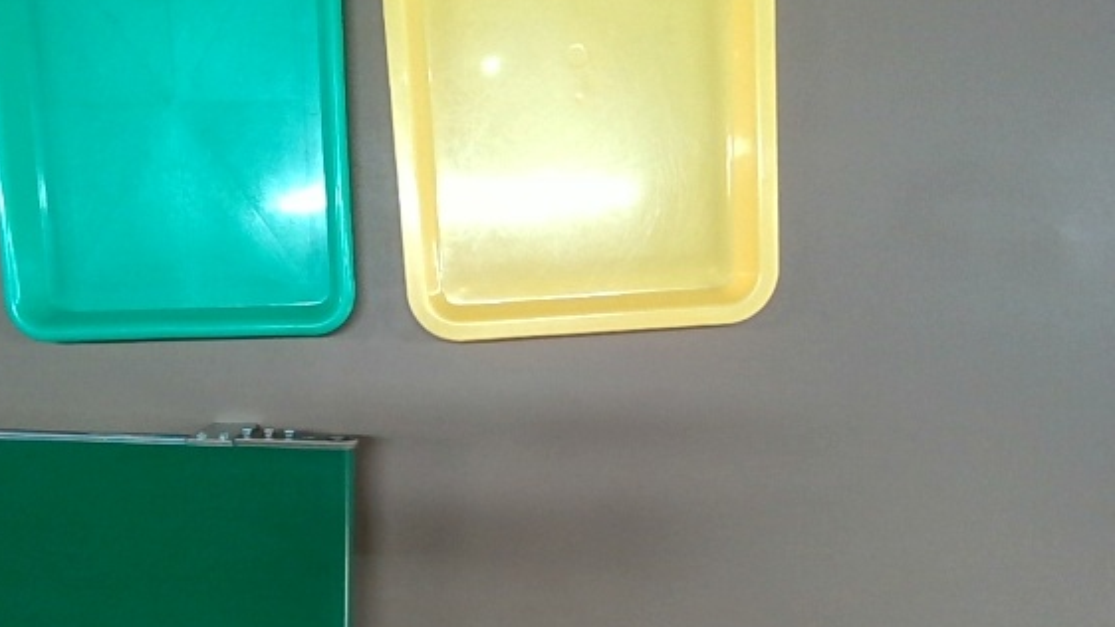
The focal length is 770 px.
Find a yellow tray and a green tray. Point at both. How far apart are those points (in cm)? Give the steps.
Yellow tray: at (578, 112), depth: about 55.3 cm
Green tray: at (165, 112), depth: about 55.3 cm
Gap across the image: about 29.9 cm
Depth gap = 55.3 - 55.3 = 0.0 cm
Straight-line distance = sqrt(gap across the image^2 + depth gap^2) = sqrt(29.9^2 + 0.0^2) = 29.9 cm
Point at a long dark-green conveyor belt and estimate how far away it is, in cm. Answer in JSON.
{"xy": [86, 538], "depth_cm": 52.5}
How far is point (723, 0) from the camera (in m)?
0.54
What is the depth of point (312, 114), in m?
0.55
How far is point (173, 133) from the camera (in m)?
0.56
